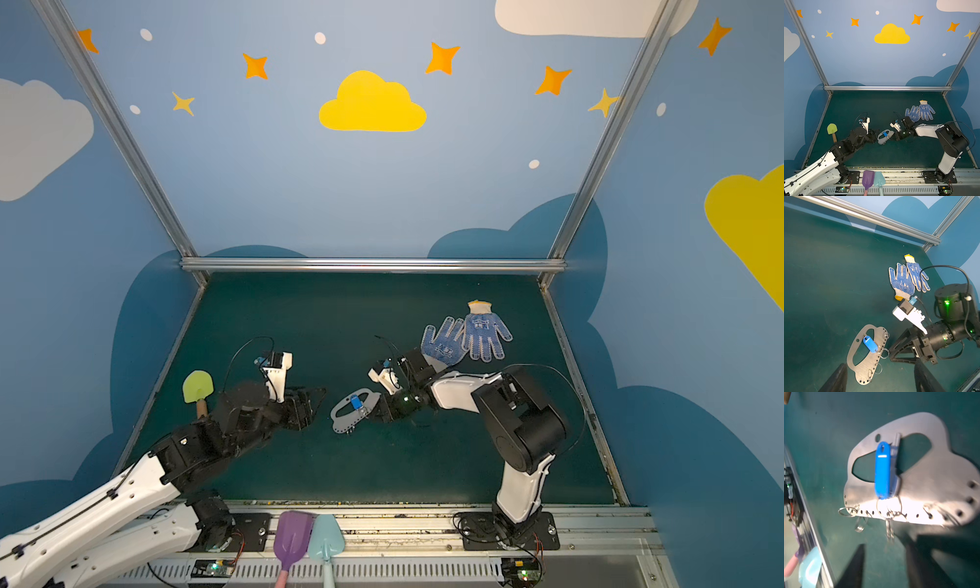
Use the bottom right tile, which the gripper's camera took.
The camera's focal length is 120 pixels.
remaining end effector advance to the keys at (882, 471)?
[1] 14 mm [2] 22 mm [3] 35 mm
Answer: 3
